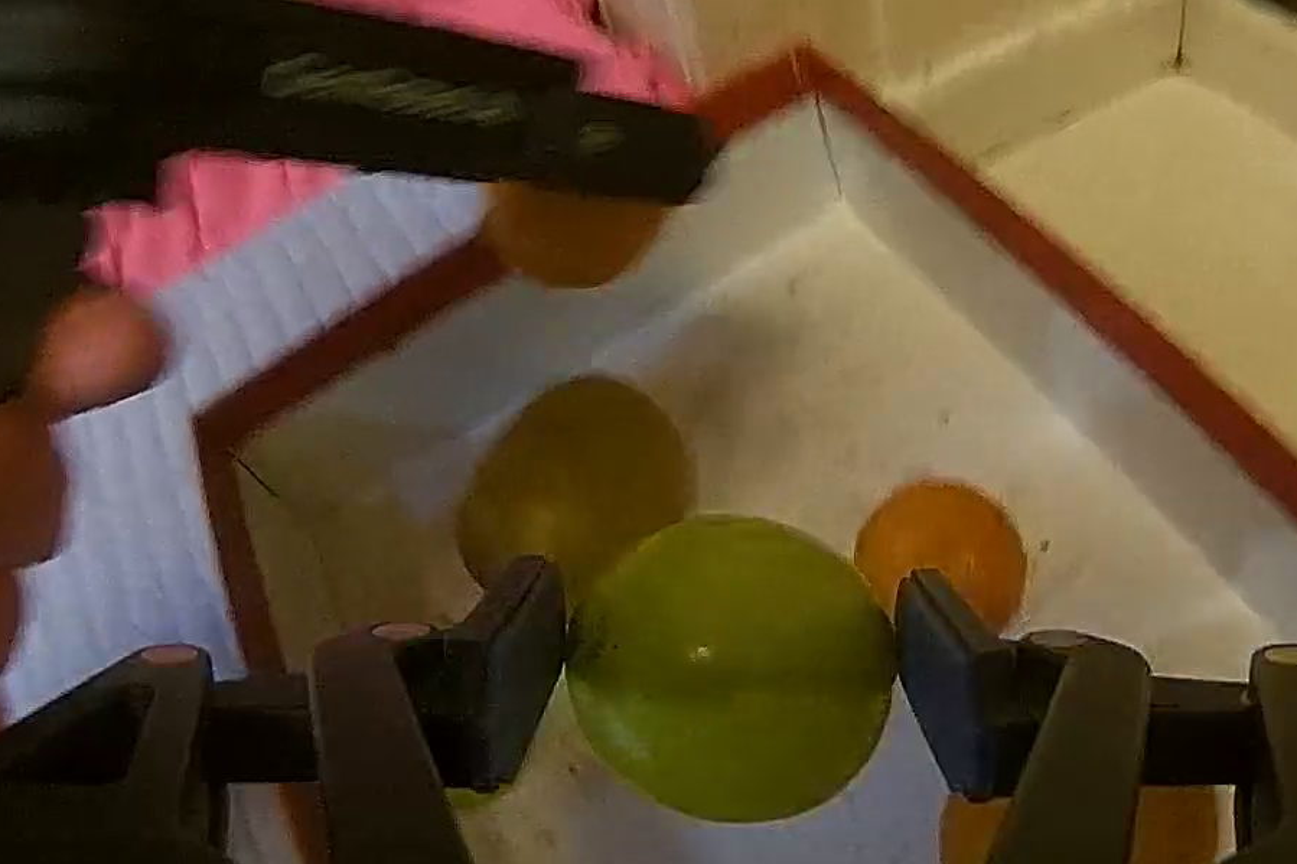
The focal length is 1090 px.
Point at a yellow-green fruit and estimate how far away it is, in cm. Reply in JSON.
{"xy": [577, 476], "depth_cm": 26.5}
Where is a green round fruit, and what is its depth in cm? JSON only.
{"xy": [730, 671], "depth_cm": 11.9}
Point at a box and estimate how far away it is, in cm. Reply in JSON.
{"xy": [1163, 346], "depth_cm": 22.8}
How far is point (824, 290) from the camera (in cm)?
34.3
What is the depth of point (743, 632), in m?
0.12
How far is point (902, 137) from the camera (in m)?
0.29
